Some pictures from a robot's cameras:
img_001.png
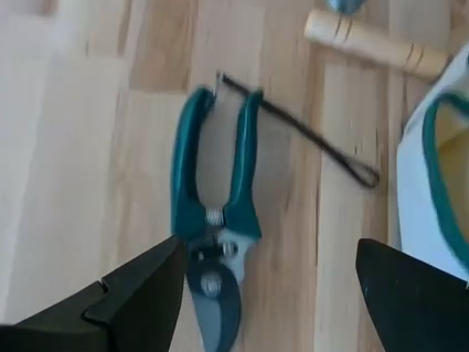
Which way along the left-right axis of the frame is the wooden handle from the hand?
right
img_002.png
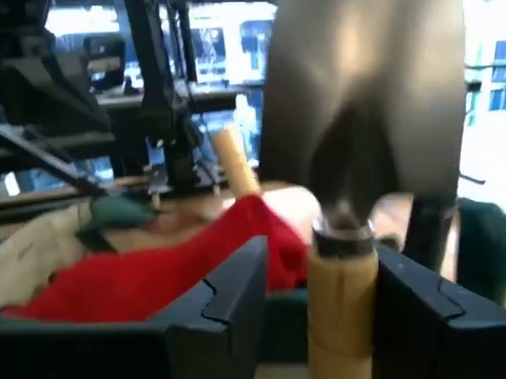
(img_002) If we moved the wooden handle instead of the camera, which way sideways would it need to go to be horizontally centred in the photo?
left
